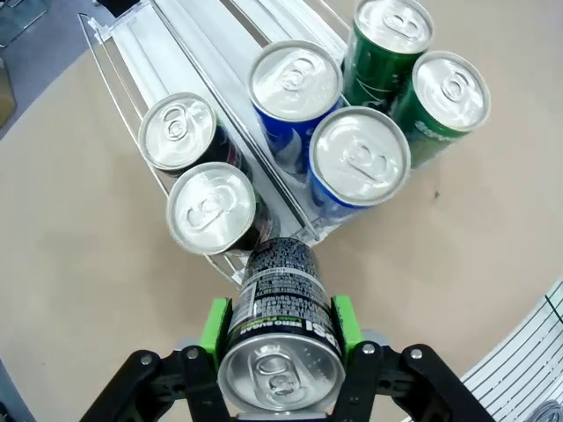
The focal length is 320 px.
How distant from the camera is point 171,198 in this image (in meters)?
0.17

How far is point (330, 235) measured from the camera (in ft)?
0.96

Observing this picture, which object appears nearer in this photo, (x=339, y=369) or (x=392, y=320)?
(x=339, y=369)

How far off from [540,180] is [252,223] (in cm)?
34.2

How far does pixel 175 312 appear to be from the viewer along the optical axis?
0.30 meters

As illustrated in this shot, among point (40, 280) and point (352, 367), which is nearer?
point (352, 367)

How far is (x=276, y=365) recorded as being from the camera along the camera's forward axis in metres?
0.10

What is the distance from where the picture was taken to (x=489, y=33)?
29.9 cm

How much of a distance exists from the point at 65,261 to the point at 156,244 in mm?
130

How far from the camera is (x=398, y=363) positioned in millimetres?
98

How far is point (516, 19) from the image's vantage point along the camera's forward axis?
11.75 inches

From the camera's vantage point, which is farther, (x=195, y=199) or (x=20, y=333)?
(x=20, y=333)

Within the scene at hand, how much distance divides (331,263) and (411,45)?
7.90 inches

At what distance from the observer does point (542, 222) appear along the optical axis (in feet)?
0.92

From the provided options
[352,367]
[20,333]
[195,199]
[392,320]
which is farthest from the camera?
[20,333]

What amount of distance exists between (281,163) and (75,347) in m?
0.33

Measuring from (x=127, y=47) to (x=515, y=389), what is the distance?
2.076ft

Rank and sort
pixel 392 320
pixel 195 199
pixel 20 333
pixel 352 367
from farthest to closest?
1. pixel 20 333
2. pixel 392 320
3. pixel 195 199
4. pixel 352 367

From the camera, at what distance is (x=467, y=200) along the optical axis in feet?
0.95

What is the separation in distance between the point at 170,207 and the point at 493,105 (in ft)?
1.16

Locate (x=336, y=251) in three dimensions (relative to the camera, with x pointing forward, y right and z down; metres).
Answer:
(0.293, 0.050, 0.036)

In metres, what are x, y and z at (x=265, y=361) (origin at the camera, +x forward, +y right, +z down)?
(0.105, -0.006, 0.053)

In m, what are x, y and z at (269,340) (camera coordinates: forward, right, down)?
(0.103, -0.005, 0.043)
